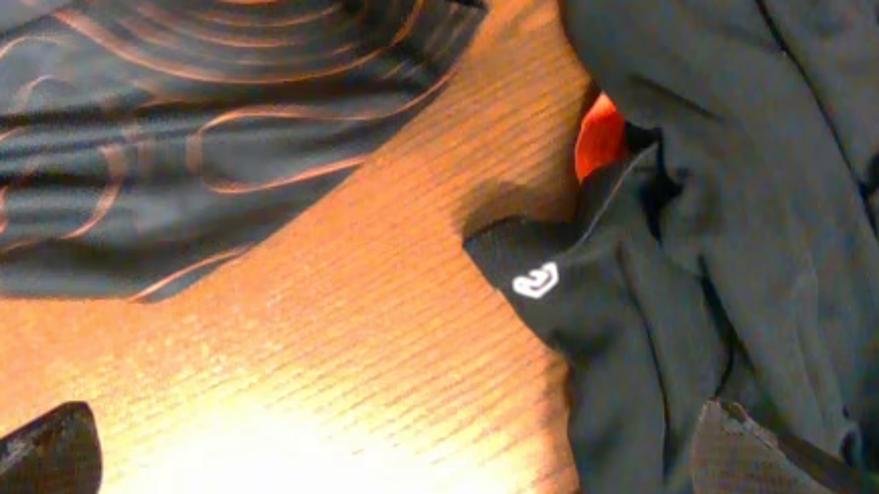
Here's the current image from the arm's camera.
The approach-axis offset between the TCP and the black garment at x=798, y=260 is 0.131 meters.
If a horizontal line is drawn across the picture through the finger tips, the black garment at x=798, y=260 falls above it.
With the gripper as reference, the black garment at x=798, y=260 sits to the right.
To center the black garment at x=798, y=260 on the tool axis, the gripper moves 0.142 meters to the right and 0.039 meters down.
